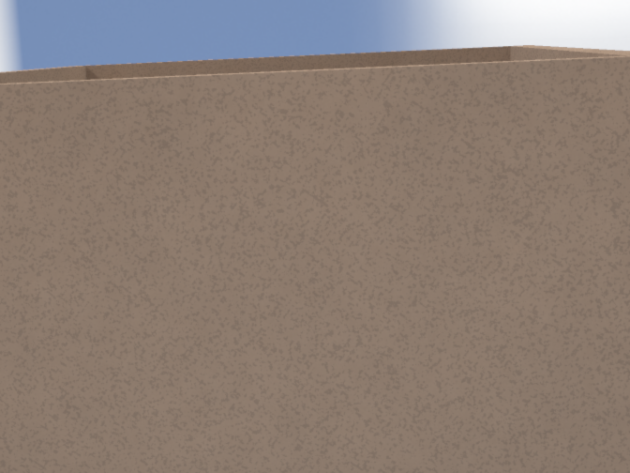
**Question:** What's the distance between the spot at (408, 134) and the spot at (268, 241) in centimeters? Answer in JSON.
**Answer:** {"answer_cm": 5.1}

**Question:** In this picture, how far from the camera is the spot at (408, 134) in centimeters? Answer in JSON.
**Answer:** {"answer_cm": 30.7}

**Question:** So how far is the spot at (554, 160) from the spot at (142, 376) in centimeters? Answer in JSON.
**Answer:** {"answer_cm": 13.8}

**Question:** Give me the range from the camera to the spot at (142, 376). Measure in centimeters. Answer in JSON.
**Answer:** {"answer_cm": 32.7}

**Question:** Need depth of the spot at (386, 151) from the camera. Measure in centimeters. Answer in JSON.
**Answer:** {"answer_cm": 30.8}

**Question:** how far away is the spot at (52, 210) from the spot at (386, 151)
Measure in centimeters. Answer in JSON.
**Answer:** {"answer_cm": 10.1}

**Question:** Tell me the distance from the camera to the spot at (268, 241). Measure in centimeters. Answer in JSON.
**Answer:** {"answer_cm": 31.6}

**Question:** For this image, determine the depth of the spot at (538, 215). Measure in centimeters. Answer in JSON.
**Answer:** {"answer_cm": 30.8}

